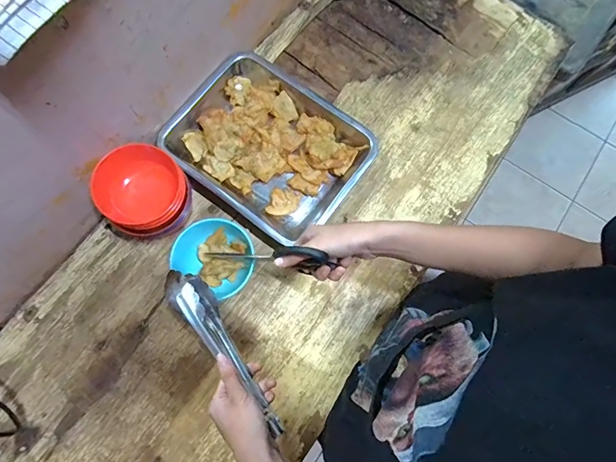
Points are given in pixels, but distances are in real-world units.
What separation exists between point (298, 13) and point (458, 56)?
0.291 m

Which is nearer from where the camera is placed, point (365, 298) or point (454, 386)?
point (454, 386)

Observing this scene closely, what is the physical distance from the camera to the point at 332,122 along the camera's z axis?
0.604 metres

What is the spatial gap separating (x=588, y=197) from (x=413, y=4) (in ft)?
3.732

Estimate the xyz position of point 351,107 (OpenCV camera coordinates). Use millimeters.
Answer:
(73, -207, 634)

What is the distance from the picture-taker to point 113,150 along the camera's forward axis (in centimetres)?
48.6

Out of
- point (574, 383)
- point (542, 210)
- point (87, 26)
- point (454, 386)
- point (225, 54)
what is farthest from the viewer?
point (542, 210)

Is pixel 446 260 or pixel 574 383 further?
pixel 446 260

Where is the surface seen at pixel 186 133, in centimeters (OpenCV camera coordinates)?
(-19.0, -15.2, 59.2)

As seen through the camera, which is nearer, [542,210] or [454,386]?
[454,386]

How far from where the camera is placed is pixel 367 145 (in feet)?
1.893

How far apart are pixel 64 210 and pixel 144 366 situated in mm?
238

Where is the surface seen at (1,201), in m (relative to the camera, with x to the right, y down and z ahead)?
(-0.345, -0.033, 0.426)

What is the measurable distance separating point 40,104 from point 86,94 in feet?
0.176

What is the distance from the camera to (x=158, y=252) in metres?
0.565

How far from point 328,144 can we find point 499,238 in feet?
0.958

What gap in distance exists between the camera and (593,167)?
1.418 metres

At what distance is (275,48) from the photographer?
0.649m

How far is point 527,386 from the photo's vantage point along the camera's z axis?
8.92 inches

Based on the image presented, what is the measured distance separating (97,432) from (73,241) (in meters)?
0.269

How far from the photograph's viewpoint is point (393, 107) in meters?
0.635

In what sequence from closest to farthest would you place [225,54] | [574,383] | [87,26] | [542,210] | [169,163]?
[574,383] < [87,26] < [169,163] < [225,54] < [542,210]

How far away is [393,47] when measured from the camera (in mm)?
661
